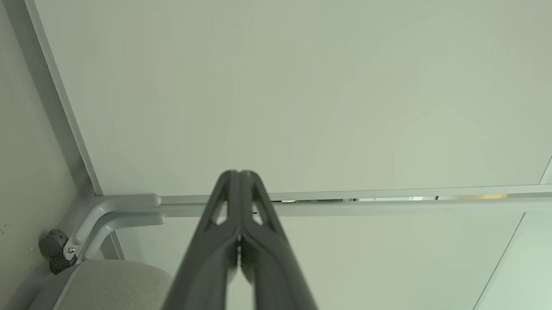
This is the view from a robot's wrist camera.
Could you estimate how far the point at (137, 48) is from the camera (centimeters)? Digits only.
67.6
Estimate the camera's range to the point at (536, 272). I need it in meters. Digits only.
1.103
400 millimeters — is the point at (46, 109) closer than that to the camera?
nope
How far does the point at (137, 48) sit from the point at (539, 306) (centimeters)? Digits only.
145.2
